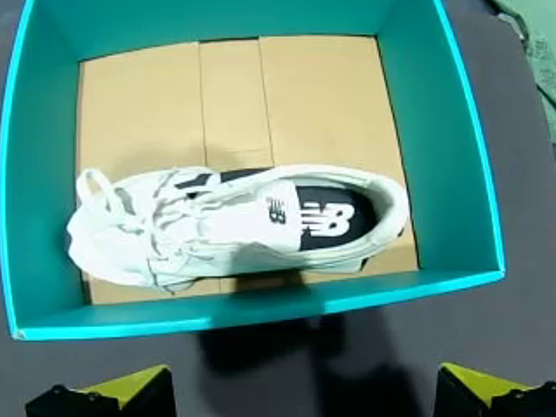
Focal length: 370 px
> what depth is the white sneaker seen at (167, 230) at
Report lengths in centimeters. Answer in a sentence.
From the viewpoint of this photo, the white sneaker seen at (167, 230) is 26.1 centimeters away.
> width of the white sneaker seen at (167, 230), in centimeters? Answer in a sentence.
The breadth of the white sneaker seen at (167, 230) is about 7.5 centimeters.
